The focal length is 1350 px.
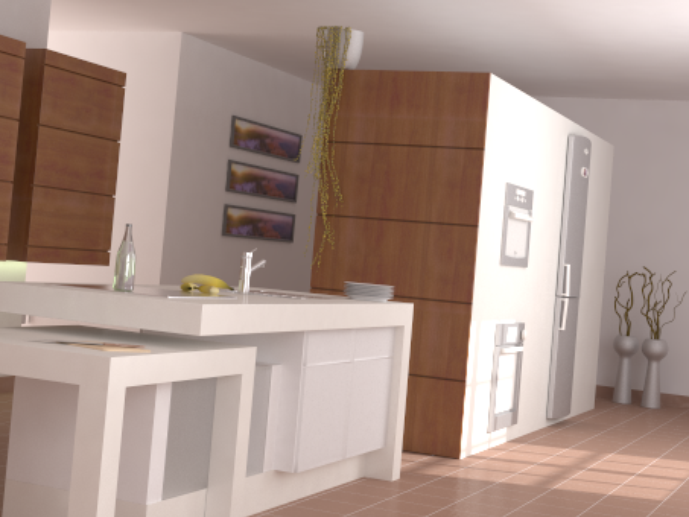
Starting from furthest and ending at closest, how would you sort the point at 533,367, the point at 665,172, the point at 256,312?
1. the point at 665,172
2. the point at 533,367
3. the point at 256,312

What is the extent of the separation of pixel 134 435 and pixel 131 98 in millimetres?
5789

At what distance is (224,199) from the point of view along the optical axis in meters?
10.5

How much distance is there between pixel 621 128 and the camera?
453 inches

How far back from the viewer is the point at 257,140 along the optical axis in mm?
10982

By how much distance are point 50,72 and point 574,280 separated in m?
3.76

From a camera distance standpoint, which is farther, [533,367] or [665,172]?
[665,172]

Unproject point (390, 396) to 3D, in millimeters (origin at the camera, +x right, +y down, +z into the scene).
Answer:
(200, 617, 6150)

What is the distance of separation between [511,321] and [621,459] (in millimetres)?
959

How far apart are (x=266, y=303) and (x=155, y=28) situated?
520cm

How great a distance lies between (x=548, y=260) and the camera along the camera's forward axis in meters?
8.65

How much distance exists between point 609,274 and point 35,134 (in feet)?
18.8

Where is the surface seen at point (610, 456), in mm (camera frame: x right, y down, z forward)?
(1473, 1101, 7750)

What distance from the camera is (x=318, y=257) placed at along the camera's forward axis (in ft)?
24.1

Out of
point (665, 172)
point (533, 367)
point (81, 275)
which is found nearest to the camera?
point (533, 367)

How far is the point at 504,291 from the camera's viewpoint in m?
7.66

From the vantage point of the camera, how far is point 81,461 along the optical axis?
3.82m

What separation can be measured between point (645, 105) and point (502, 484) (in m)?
5.83

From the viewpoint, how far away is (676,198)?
446 inches

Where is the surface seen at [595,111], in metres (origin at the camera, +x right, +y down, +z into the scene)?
(2.11, -1.25, 11.58)

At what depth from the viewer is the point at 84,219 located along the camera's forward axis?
792cm

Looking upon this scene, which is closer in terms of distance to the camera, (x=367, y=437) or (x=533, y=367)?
(x=367, y=437)

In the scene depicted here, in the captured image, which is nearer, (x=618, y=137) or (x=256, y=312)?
(x=256, y=312)
